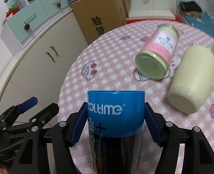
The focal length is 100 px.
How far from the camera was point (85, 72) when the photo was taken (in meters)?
0.273

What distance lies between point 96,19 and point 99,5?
0.157m

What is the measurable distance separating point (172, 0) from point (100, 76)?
164.7 cm

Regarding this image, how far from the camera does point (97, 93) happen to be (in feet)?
0.295

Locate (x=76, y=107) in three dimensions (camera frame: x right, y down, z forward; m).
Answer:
(-0.070, 0.046, 0.222)

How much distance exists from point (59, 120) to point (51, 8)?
3.374 feet

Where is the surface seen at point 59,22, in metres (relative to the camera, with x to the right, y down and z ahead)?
(-0.444, -0.559, 0.717)

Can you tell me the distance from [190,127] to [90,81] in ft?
0.795

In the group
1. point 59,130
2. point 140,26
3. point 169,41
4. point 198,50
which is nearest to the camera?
point 59,130

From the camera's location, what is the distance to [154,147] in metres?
0.134

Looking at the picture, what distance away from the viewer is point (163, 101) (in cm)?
16.9

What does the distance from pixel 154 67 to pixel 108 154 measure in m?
0.156

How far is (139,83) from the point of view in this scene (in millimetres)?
207

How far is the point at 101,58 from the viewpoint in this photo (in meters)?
0.285

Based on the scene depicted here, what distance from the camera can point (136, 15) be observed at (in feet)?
3.515

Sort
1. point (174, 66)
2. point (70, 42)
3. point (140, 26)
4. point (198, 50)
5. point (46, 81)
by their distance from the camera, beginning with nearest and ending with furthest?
point (198, 50)
point (174, 66)
point (140, 26)
point (46, 81)
point (70, 42)

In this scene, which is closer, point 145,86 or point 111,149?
point 111,149

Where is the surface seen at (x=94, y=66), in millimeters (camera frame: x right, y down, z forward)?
(-35, -56, 276)

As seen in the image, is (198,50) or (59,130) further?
(198,50)

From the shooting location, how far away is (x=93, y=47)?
33.0 centimetres

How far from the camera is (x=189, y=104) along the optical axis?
10.7 centimetres

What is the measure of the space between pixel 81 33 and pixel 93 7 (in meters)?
0.351

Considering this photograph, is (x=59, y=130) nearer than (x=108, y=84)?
Yes
